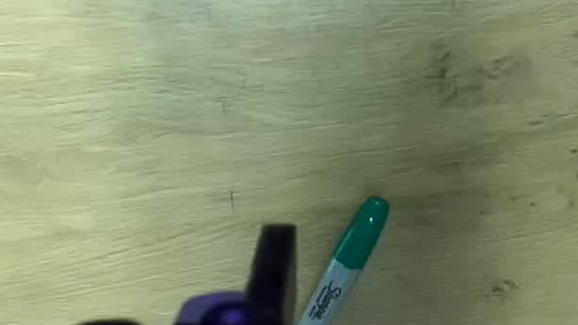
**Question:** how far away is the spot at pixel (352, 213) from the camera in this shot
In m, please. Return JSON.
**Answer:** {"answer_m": 0.484}

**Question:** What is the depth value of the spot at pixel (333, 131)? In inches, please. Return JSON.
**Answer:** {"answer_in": 18.4}

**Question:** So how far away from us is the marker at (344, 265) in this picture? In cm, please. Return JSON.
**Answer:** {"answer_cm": 47.9}

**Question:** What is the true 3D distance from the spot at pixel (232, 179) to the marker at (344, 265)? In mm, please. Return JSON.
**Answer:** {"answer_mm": 98}

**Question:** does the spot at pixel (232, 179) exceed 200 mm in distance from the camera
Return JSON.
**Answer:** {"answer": true}

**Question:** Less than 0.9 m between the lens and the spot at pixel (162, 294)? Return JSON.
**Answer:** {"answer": true}

